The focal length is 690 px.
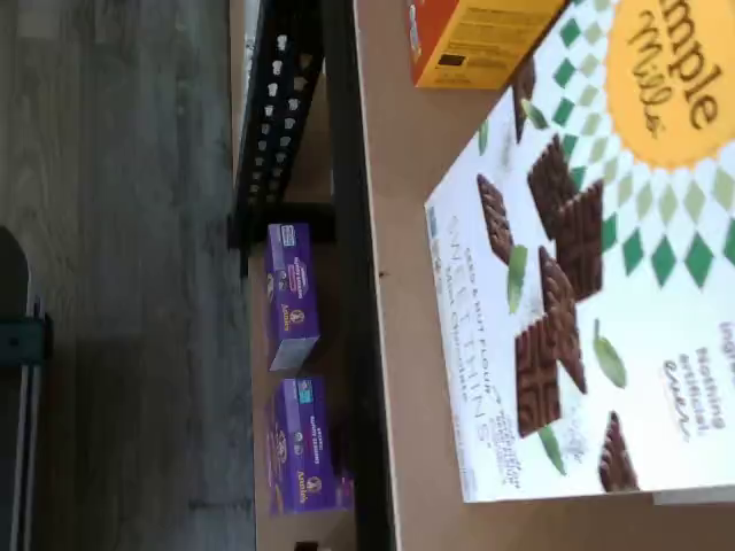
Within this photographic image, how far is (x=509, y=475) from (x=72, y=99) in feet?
3.440

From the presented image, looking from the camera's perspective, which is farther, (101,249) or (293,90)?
(101,249)

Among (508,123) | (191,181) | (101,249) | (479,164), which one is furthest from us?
(191,181)

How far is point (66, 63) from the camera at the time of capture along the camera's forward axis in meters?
1.104

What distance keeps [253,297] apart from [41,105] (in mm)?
458

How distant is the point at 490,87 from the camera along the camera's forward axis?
369mm

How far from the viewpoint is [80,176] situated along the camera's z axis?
1.050m

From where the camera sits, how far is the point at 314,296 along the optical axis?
78.3cm

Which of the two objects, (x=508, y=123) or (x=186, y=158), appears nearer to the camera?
(x=508, y=123)

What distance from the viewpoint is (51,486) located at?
0.904 meters

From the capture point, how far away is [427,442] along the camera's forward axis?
1.000ft

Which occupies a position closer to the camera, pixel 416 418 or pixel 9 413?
pixel 416 418

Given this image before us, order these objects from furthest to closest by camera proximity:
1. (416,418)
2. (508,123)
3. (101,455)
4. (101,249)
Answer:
(101,249)
(101,455)
(416,418)
(508,123)

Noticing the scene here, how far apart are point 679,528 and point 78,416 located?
82.5 cm

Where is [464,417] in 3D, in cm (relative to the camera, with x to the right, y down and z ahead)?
(3.7, 5.5, 29.4)

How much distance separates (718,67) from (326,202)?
0.903 meters

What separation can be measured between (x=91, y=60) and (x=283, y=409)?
710mm

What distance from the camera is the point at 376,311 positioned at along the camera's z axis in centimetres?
32.4

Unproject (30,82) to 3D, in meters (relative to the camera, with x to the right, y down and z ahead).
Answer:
(-0.538, -0.319, 1.081)

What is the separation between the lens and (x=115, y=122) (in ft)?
3.584

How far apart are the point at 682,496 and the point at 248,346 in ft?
2.610

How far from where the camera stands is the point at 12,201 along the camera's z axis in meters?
1.012

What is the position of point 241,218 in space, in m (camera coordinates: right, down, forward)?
(-0.189, -0.097, 0.967)
